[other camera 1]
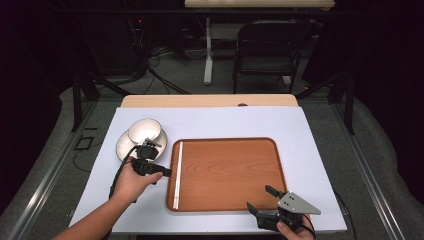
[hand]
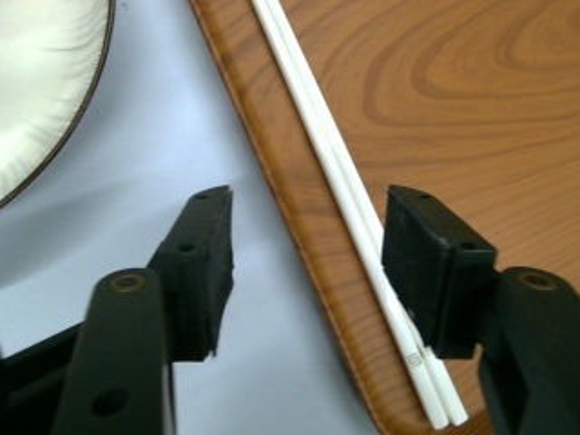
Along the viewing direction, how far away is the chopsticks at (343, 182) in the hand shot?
Approximately 0.158 m

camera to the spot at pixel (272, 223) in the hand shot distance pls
Approximately 0.159 m

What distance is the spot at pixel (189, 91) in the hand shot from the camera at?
Approximately 0.155 m

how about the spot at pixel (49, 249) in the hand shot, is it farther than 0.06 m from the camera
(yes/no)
Yes

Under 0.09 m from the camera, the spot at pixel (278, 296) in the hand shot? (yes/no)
No

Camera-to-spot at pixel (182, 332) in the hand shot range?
Approximately 0.079 m

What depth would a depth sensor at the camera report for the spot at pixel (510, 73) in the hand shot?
Approximately 0.184 m

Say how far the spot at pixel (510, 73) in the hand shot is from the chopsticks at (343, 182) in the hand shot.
Approximately 0.100 m

